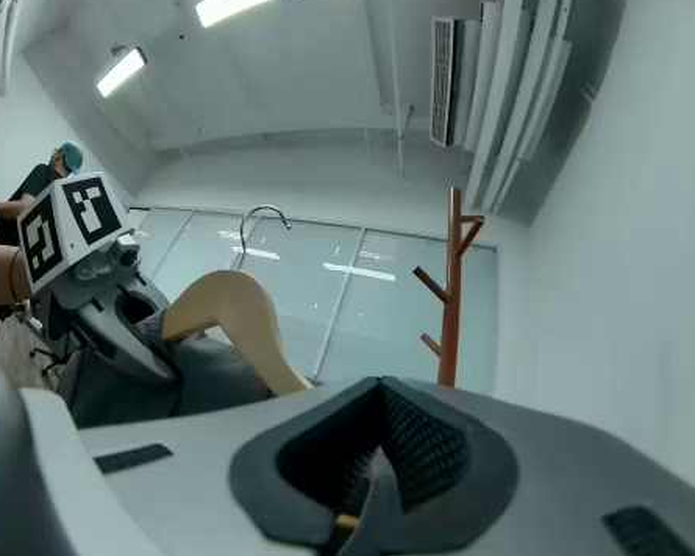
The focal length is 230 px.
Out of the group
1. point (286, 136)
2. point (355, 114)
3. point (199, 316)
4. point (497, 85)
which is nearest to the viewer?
point (199, 316)

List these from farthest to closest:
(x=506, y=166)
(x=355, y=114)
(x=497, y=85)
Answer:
1. (x=355, y=114)
2. (x=506, y=166)
3. (x=497, y=85)

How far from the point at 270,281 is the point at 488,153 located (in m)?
1.616

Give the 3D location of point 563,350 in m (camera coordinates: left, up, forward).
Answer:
(-1.008, -0.372, 0.831)

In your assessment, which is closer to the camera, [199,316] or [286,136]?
[199,316]

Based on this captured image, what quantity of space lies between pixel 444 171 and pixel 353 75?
3.323 ft

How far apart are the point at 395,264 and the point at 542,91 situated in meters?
1.279

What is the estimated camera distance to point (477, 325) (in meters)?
1.255

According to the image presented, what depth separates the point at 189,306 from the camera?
0.626ft

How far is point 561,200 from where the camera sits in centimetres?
96.8

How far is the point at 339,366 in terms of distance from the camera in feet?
4.311

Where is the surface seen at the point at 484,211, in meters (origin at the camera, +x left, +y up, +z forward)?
(-0.991, 0.480, 1.490)

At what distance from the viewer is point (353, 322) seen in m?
1.387

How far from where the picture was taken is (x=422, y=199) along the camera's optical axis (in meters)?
1.602

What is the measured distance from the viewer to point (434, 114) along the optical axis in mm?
1174

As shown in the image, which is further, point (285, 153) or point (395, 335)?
point (285, 153)

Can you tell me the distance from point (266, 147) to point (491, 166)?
211.3 cm

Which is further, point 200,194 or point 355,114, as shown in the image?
point 200,194

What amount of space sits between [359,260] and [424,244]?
0.436 metres

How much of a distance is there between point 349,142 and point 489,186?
1305 millimetres

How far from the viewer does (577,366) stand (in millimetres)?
702

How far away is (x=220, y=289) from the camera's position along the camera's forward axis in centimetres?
19.2

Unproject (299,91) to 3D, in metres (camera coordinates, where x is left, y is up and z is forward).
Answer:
(0.445, 1.511, 1.616)
